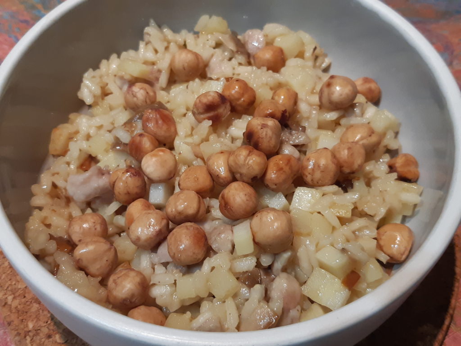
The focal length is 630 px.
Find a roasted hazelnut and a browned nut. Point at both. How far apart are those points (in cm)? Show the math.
Roasted hazelnut: at (187, 244), depth ≈ 19.3 cm
Browned nut: at (272, 229), depth ≈ 19.0 cm
Gap across the image ≈ 2.6 cm
Depth gap = 19.3 - 19.0 = 0.3 cm
Distance = √(gap across the image² + depth gap²) = √(2.6² + 0.3²) = 2.6 cm
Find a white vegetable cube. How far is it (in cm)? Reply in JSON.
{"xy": [326, 289], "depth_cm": 19.0}
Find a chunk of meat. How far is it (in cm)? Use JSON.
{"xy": [89, 184], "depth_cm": 21.7}
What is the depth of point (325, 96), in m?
0.229
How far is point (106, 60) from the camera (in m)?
0.256
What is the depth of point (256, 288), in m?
0.193
